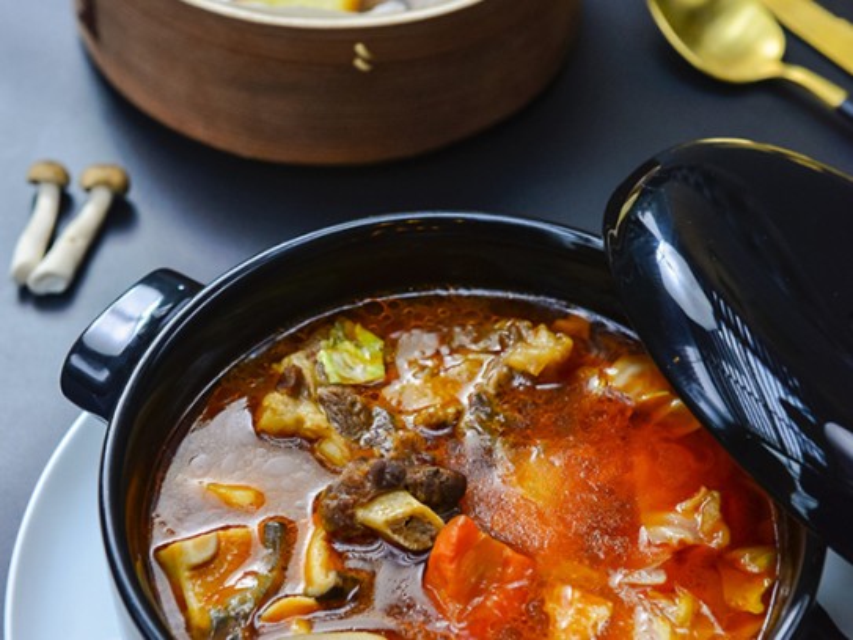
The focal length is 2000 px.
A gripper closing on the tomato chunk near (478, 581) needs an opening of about 2.9 cm.
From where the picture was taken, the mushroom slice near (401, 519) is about 58.5 cm away.
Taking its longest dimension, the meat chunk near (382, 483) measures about 4.4 cm.
